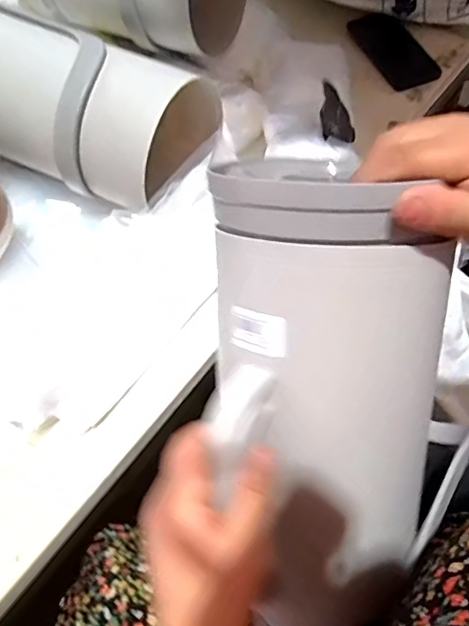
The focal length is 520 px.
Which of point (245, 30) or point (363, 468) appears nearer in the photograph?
point (363, 468)

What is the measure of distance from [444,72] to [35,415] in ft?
2.343

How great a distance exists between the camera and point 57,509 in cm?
50.1

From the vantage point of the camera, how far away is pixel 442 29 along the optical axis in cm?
78.9

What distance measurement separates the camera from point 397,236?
0.877ft

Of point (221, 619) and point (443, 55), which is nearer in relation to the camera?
point (221, 619)

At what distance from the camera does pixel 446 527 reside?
0.419m

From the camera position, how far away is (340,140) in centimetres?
60.3

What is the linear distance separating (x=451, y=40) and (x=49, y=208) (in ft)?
2.097

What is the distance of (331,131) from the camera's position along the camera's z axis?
0.602 m

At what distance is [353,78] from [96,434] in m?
0.581

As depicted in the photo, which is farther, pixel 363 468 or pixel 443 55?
pixel 443 55

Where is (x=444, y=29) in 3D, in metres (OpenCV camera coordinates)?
(0.327, -0.440, 0.789)

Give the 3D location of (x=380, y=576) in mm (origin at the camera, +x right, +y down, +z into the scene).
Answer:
(103, 184, 350)

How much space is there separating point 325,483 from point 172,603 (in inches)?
4.57

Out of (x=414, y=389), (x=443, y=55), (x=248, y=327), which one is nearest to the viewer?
(x=248, y=327)

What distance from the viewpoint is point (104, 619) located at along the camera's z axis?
0.445 m

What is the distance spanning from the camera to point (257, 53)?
30.10 inches

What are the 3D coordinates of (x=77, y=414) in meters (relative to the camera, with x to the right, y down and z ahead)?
(-0.154, 0.101, 0.530)

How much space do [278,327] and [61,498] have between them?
0.325m

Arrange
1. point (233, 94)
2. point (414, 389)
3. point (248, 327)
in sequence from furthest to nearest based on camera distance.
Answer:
point (233, 94), point (414, 389), point (248, 327)

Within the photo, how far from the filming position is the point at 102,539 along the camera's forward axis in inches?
20.65

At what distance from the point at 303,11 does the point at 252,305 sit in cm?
68.4
